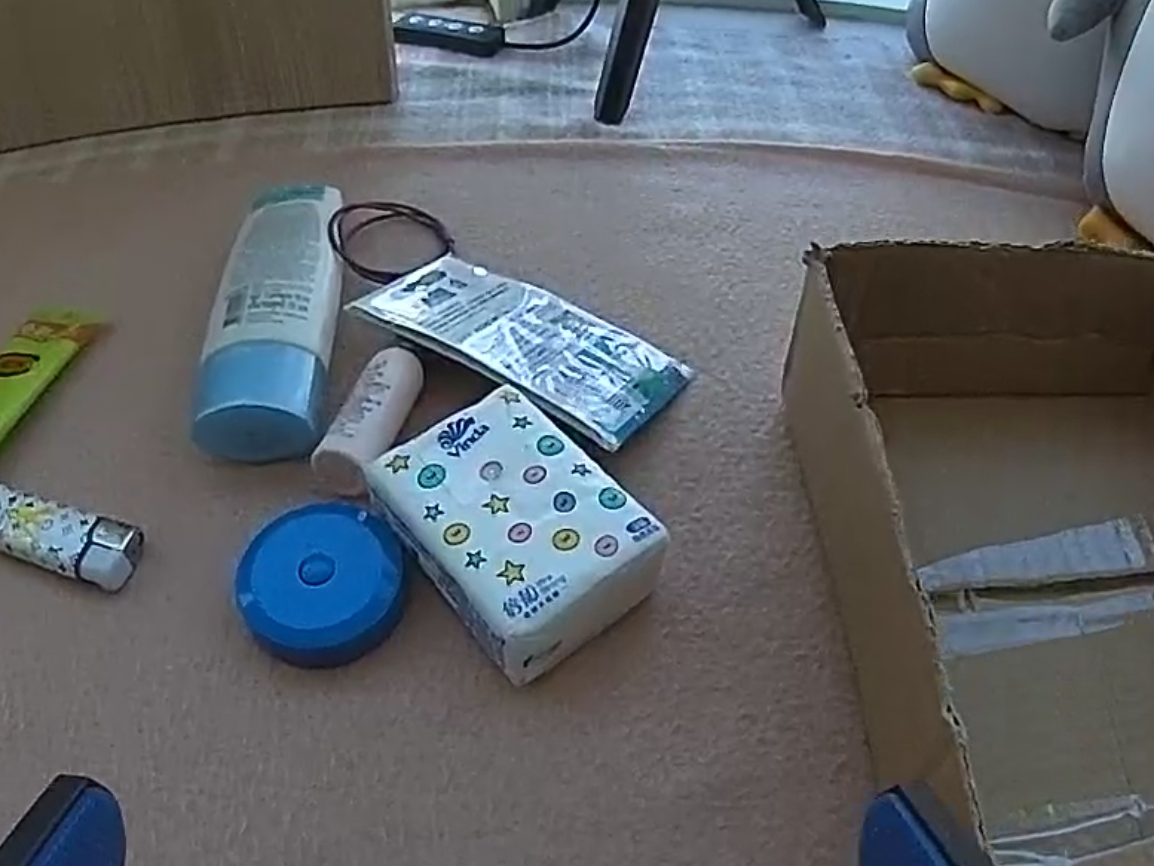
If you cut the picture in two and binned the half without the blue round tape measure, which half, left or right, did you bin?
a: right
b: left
a

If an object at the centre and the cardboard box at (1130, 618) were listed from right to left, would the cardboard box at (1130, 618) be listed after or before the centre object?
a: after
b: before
b

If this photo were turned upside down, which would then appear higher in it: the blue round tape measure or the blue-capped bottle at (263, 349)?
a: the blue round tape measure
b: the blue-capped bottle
a

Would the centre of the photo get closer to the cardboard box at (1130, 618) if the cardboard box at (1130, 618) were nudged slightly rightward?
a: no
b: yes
a

